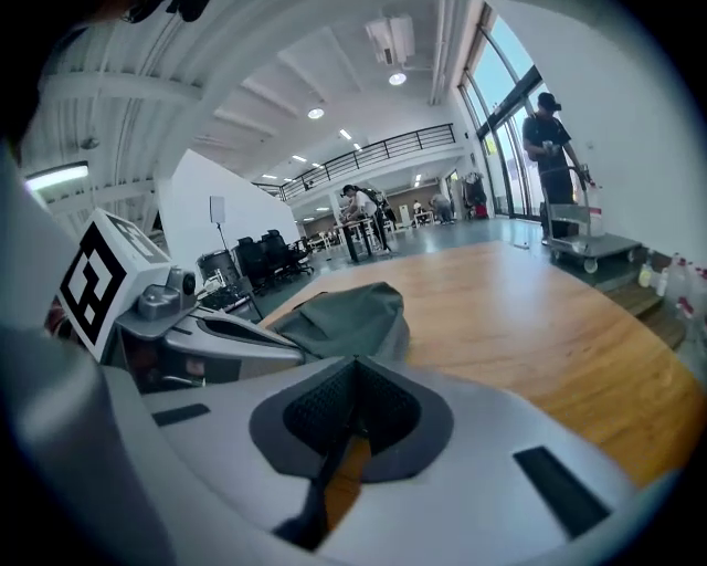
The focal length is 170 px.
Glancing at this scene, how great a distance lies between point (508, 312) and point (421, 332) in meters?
0.192

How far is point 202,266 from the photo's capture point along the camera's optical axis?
86.40 inches

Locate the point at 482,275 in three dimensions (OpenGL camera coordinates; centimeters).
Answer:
(38.7, 0.2, -44.5)

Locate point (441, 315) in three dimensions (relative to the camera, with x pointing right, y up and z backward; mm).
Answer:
(189, -88, -346)

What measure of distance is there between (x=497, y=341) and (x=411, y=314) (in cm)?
19.8

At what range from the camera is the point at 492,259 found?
527 mm

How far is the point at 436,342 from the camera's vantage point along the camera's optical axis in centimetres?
28.0

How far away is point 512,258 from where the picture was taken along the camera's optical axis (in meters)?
0.480

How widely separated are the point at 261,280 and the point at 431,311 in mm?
3420

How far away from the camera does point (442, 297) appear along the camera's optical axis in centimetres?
41.0

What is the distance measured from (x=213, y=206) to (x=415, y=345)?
9.905ft

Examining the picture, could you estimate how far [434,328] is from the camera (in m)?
0.315

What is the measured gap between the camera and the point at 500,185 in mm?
3299

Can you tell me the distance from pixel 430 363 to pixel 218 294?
1.608m

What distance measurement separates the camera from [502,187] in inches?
129.24

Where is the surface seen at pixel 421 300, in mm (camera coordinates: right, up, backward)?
(176, -64, -436)

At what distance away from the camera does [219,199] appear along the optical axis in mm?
1988
